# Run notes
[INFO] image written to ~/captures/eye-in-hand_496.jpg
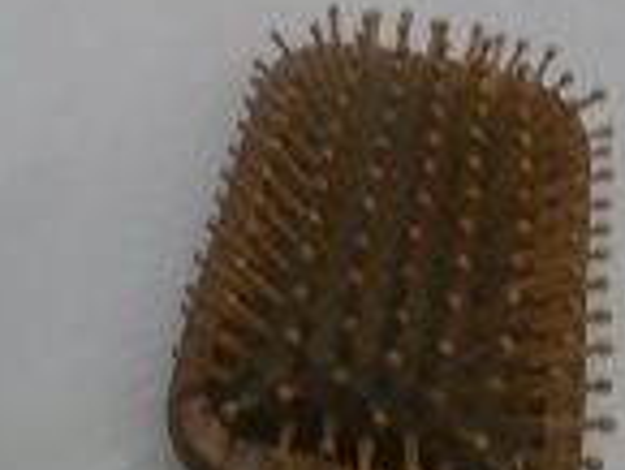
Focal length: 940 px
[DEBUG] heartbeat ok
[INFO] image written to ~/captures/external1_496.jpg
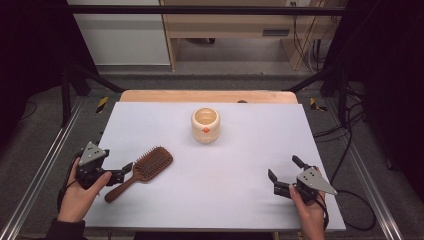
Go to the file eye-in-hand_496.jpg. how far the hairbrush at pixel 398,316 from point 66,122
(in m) approximately 0.110 meters
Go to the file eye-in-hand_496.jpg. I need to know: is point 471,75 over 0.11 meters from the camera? yes
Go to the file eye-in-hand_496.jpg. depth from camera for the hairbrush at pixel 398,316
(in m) approximately 0.192 meters
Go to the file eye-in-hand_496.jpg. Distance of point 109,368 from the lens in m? approximately 0.208 meters
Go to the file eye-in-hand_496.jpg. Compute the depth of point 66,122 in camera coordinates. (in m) approximately 0.246 meters
